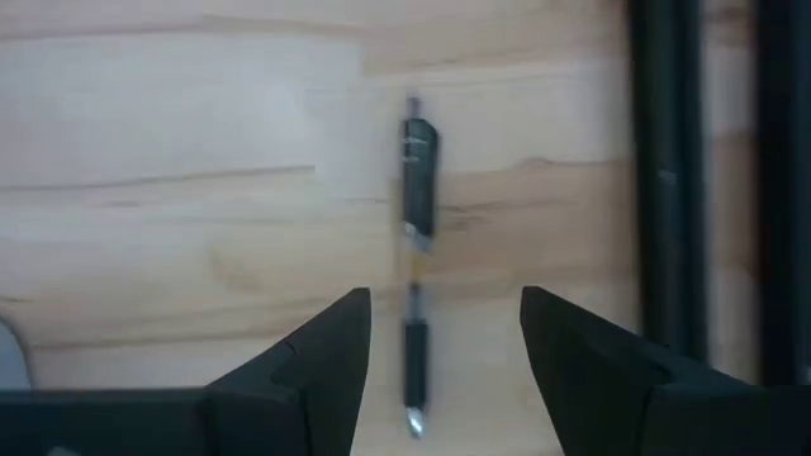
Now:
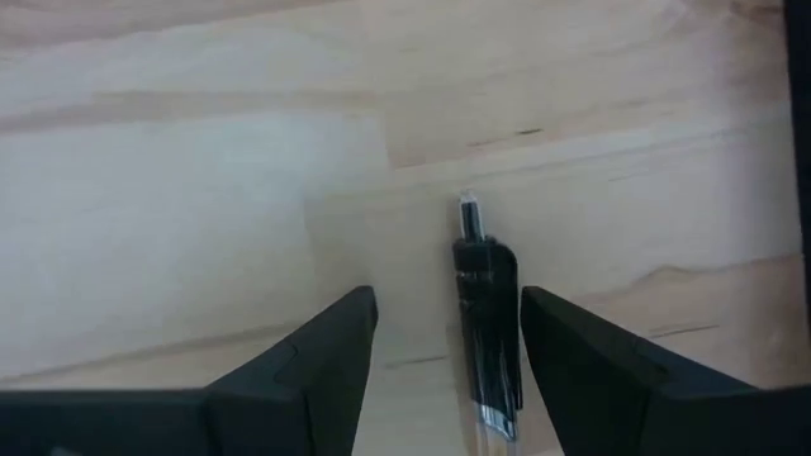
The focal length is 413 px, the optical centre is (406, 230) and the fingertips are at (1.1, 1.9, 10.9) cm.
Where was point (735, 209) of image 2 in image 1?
[585, 123]
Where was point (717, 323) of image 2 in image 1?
[569, 199]
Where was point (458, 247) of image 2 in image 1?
[400, 125]
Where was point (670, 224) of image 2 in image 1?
[542, 129]
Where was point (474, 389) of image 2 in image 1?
[403, 214]
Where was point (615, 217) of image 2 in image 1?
[506, 121]
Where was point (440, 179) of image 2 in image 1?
[394, 85]
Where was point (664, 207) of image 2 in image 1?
[539, 117]
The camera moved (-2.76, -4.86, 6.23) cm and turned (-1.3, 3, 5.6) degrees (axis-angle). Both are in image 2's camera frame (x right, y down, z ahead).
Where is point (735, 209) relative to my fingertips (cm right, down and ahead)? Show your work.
Same point in image 1: (585, 123)
Lens distortion: small
Without the rotation = (585, 123) rotated by (1.3, -3, -5.6) degrees = (549, 100)
Shift in x = 549 - 735 = -186 px
Pixels from centre = 549 - 406 = 143 px
Depth = (focal length * move right - pixels from centre * move ahead) / shift = (413 * (-2.76) - 143 * 6.23) / (-186) = (-1139.88 - 890.89) / (-186) = -2030.77 / (-186) = 10.9 cm
Right of the camera = (x - centre x) * depth / focal length = (735 - 406) * 10.9 / 413 = 8.7 cm
Down from the camera = (y - centre y) * depth / focal length = (209 - 230) * 10.9 / 413 = -0.6 cm
Offset = (right, down, depth) - fingertips = (8.7, -0.6, 10.9) - (1.1, 1.9, 10.9) = (7.6, -2.5, 0.0) cm
Between the fingers? no
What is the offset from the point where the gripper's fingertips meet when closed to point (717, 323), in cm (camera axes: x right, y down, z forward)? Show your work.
Same point in image 1: (569, 199)
Lens distortion: small
Without the rotation = (569, 199) rotated by (1.3, -3, -5.6) degrees = (541, 176)
Shift in x = 541 - 717 = -176 px
Pixels from centre = 541 - 406 = 135 px
Depth = (focal length * move right - pixels from centre * move ahead) / shift = (413 * (-2.76) - 135 * 6.23) / (-176) = (-1139.88 - 841.05) / (-176) = -1980.93 / (-176) = 11.3 cm
Right of the camera: about 8.7 cm
Down from the camera: about 2.6 cm
Offset = (right, down, depth) - fingertips = (8.7, 2.6, 11.3) - (1.1, 1.9, 10.9) = (7.6, 0.7, 0.4) cm
Between the fingers? no
